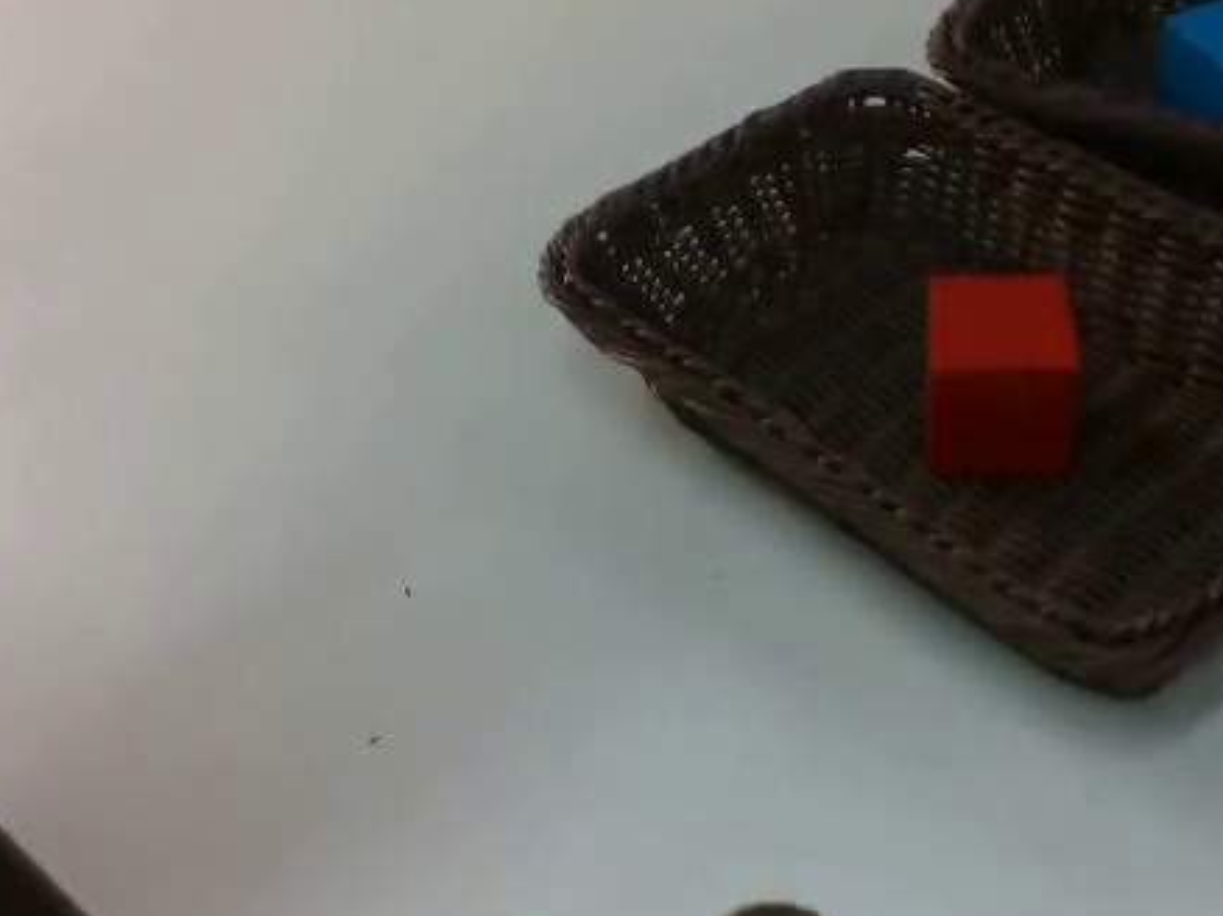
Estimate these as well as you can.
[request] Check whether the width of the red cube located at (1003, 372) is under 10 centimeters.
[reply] yes
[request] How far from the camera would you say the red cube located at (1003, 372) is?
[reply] 55.8 centimeters
